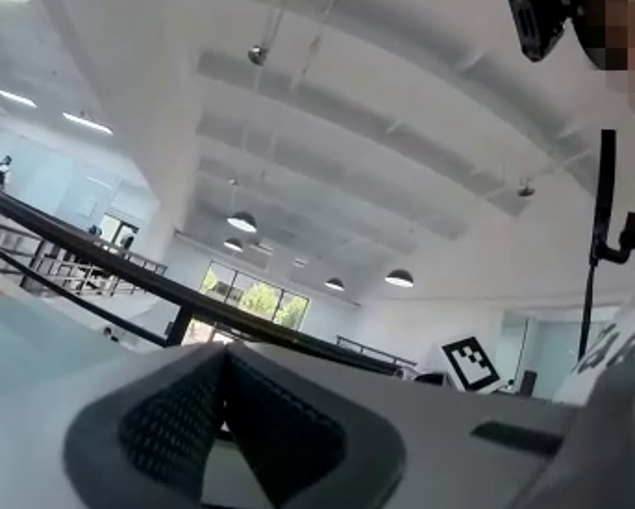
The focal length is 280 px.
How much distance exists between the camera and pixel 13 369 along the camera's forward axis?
0.32m

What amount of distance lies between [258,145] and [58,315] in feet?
14.65

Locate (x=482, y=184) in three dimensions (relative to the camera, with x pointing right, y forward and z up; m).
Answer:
(2.766, 4.536, 1.061)

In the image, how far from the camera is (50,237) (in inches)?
32.17

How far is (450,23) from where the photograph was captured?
2138 mm

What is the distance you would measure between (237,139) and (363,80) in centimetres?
243.3

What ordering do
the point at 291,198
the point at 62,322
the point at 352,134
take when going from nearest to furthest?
1. the point at 62,322
2. the point at 352,134
3. the point at 291,198

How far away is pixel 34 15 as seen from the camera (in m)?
1.52

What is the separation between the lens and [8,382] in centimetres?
28.1

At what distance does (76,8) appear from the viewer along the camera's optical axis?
917 millimetres

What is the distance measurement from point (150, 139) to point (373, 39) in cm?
301.6

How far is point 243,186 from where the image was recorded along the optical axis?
5.82 meters

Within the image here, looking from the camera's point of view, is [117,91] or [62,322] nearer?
[62,322]

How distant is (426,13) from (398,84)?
3.164ft

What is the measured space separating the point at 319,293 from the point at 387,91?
492.8 cm

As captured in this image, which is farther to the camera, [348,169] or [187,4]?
[348,169]

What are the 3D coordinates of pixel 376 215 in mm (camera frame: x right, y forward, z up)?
(1235, 5950, 782)

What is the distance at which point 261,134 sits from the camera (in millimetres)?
4333

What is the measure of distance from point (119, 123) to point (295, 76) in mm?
2257

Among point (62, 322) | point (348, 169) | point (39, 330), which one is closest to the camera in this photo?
point (39, 330)

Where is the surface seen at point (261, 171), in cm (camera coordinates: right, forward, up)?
(-103.5, 523.9, 162.8)

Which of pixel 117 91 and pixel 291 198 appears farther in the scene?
pixel 291 198

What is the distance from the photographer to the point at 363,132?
12.504 ft
